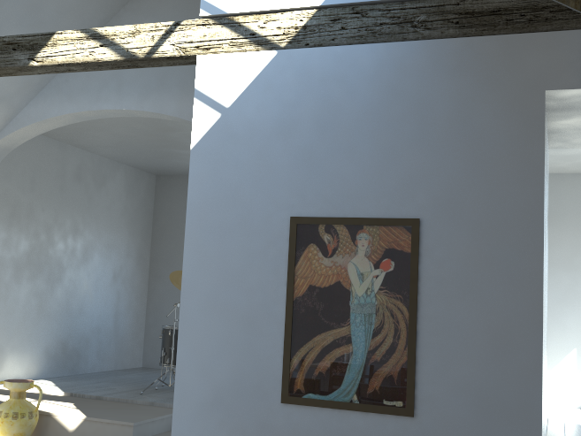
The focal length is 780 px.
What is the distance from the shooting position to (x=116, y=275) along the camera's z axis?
11.1 m

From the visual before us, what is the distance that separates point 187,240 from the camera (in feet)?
15.5

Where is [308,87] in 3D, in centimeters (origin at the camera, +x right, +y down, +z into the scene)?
(10, -77, 458)

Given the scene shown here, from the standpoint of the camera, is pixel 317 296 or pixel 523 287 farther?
pixel 317 296

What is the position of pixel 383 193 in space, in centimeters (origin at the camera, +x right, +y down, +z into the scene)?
(51, -14, 436)

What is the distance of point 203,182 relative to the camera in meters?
4.72

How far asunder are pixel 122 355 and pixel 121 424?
447cm

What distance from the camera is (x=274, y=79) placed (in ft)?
15.3

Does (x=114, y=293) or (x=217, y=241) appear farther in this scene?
(x=114, y=293)

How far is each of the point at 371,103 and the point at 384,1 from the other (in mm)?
612

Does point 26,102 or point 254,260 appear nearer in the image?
point 254,260

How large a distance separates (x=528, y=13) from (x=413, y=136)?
2.91 feet

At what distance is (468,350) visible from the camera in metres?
4.12

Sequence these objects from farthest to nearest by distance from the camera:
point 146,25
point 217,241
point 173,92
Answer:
point 173,92 → point 146,25 → point 217,241

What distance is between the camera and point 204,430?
4.53 meters

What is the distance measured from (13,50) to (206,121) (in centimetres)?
161

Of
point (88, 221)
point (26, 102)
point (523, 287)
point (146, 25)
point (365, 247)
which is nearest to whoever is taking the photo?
point (523, 287)

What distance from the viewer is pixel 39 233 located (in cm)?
938

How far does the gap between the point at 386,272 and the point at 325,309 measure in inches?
15.6

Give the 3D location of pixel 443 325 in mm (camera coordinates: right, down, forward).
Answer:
(802, 566, 4179)

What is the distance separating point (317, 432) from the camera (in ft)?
14.2

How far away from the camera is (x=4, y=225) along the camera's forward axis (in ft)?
28.8

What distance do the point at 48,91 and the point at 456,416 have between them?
4.48 m
